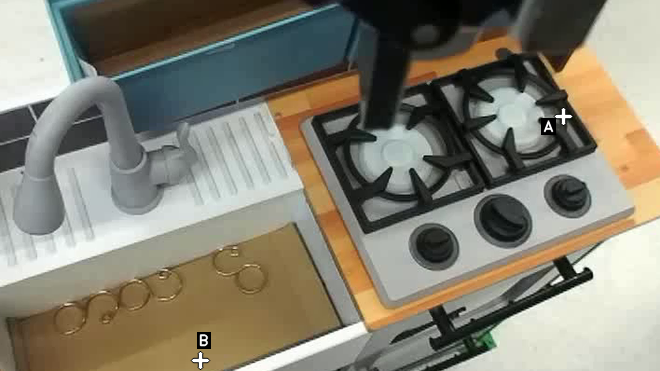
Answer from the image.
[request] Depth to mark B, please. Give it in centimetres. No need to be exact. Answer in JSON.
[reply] {"result_cm": 70}
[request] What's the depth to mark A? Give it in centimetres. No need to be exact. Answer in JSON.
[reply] {"result_cm": 76}
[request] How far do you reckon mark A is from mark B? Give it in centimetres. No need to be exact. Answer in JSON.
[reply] {"result_cm": 47}
